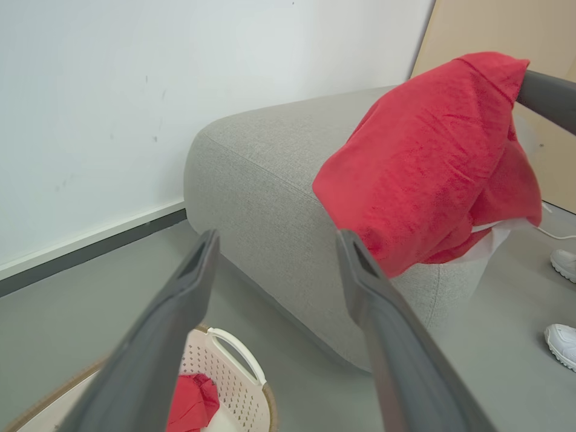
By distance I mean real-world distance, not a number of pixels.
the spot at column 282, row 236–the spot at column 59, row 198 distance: 46.3 cm.
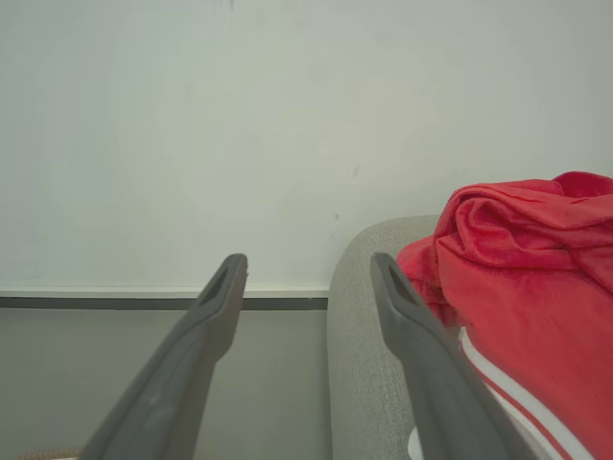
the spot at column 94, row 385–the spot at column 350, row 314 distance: 55.9 cm.
